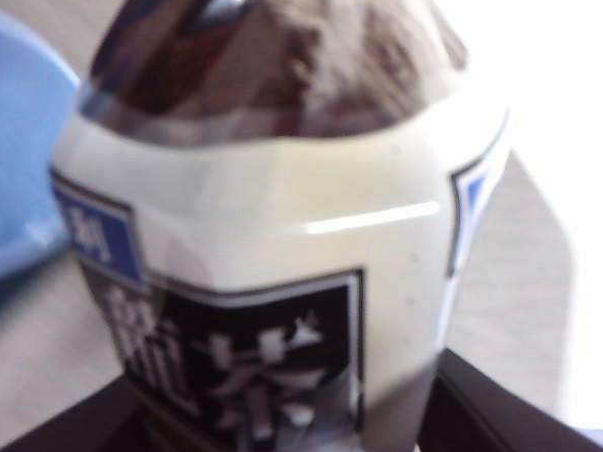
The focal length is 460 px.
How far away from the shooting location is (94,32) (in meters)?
0.28

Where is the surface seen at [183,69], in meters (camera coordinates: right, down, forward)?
(-0.016, -0.022, 0.064)

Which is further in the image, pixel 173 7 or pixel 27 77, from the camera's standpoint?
pixel 27 77

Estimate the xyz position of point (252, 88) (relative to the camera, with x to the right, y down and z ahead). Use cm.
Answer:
(-0.7, -1.8, 6.1)

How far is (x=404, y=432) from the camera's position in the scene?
80 mm

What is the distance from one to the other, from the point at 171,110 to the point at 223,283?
2.5 cm

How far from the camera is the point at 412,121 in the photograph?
187 millimetres

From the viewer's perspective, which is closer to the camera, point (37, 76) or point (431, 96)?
point (37, 76)

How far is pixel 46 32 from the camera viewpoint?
0.860 ft

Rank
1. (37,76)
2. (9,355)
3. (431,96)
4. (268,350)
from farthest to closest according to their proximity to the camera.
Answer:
(431,96)
(9,355)
(37,76)
(268,350)

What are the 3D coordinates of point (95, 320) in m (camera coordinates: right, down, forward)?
(-0.107, 0.049, 0.240)

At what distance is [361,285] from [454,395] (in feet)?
0.13

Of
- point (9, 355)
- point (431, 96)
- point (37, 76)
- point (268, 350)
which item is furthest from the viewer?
point (431, 96)

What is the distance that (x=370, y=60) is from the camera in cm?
7.2

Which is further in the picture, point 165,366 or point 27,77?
point 27,77

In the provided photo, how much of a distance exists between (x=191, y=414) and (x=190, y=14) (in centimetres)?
5.8

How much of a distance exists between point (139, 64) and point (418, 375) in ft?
0.23

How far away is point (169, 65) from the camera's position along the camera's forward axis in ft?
0.21

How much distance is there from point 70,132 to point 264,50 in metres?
0.03

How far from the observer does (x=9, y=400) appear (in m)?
0.21

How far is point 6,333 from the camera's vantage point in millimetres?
213

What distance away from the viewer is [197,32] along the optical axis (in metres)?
0.07
